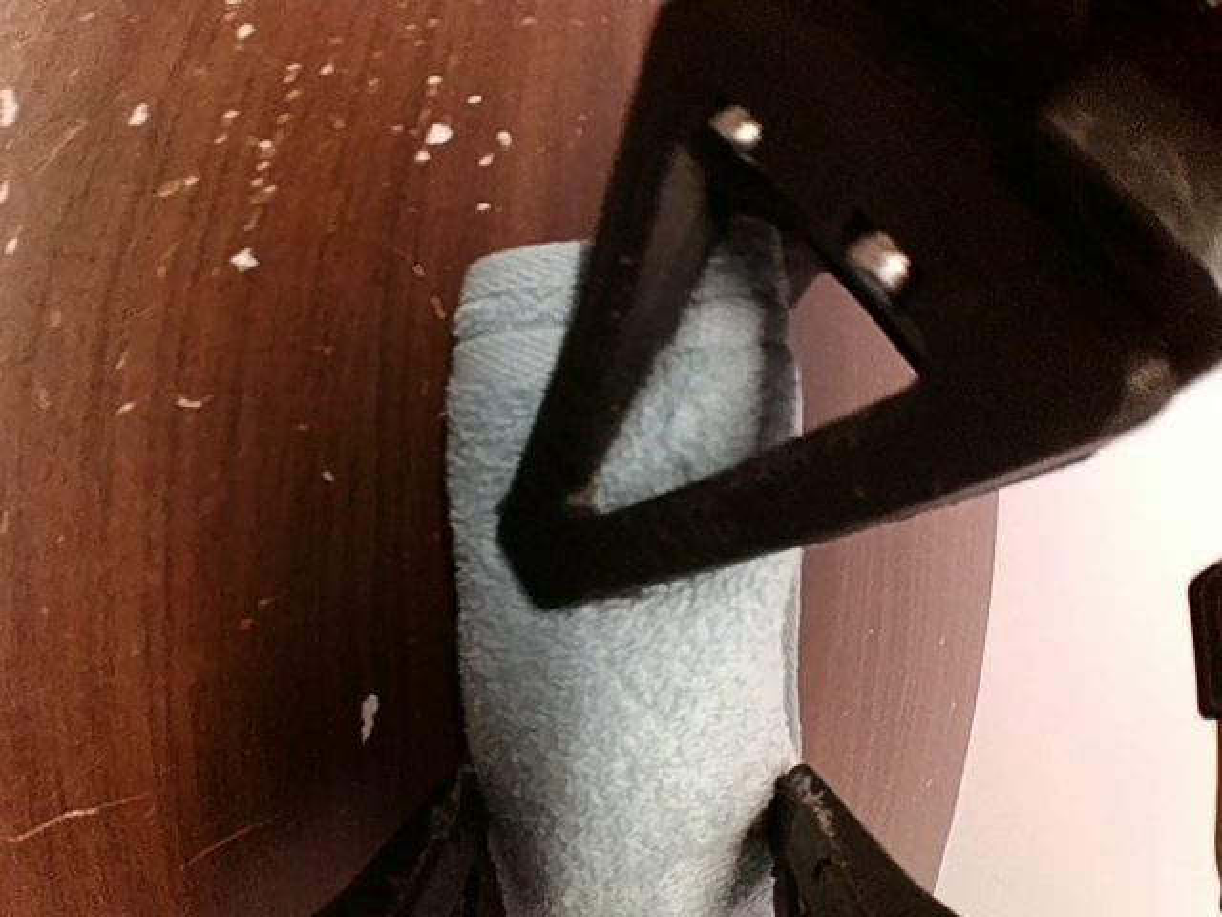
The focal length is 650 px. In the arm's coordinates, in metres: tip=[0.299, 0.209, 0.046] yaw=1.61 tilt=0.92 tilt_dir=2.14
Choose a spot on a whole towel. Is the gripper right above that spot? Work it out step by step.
Whole towel: at (634, 721)
Going straight down, the gripper lands at: (630, 801)
Offset right in the picture ≈ -0.007 m
Offset up in the picture ≈ 0.019 m
Picture right, in the arm's axes = (cos(yaw), sin(yaw)) = (cos(1.61), sin(1.61)) = (-0.039, 0.999)
Picture up, in the arm's axes = (-sin(yaw), cos(yaw)) = (-0.999, -0.039)
Move = offset right · picture right + offset up · picture up = -0.007 · (-0.039, 0.999) + 0.019 · (-0.999, -0.039) = (-0.019, -0.008) m
Target = tip + move = (0.299, 0.209) + (-0.019, -0.008) = (0.280, 0.201) m
Length of the move = √((-0.019)² + (-0.008)²) = 0.021 m
Lined up (within 0.02 m)? 0.021 ≥ 0.02, so no
